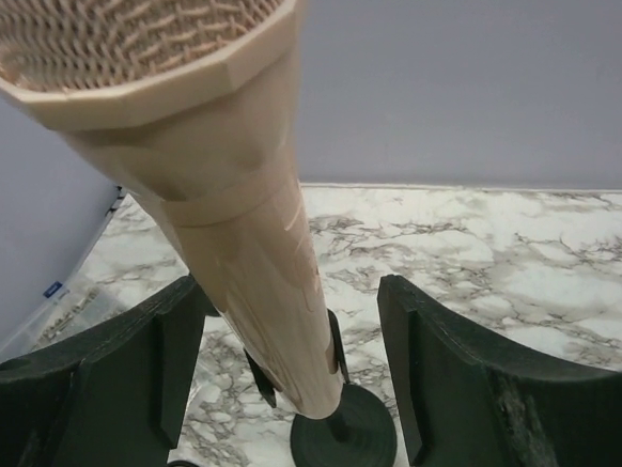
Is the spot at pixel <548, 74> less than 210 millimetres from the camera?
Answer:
no
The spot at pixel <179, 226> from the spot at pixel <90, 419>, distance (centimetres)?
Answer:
3.7 centimetres
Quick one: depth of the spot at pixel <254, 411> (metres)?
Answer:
0.470 metres
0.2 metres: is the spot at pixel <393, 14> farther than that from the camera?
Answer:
yes
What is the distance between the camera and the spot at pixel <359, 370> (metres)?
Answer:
0.478 metres
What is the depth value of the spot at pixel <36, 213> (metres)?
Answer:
0.635 metres
